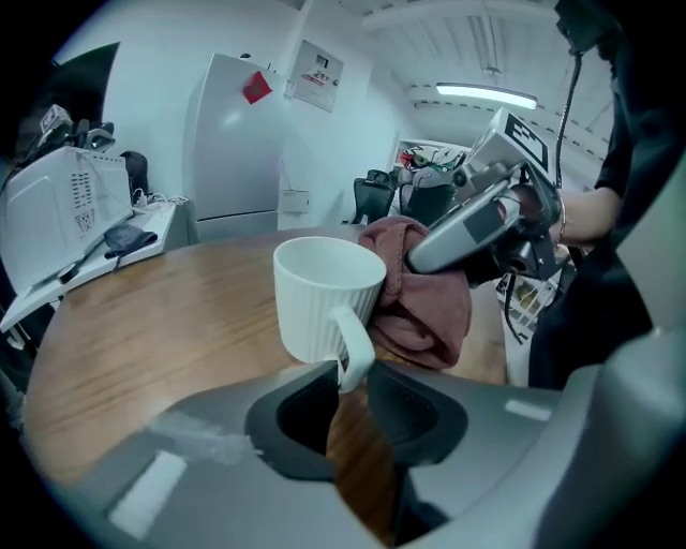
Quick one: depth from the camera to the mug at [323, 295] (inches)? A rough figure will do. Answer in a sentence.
The mug at [323, 295] appears at a camera distance of 4 in.

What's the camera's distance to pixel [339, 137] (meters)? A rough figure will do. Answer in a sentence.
In camera coordinates, pixel [339, 137] has a depth of 1.34 m.

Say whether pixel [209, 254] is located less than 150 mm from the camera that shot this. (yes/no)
no

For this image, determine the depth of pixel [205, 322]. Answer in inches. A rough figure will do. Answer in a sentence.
Measured from the camera, pixel [205, 322] is 6 in away.

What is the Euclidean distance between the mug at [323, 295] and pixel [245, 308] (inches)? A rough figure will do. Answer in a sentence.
The Euclidean distance from the mug at [323, 295] to pixel [245, 308] measures 6 in.

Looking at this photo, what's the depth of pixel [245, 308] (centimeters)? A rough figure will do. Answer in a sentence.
The z-distance from the camera to pixel [245, 308] is 19 cm.

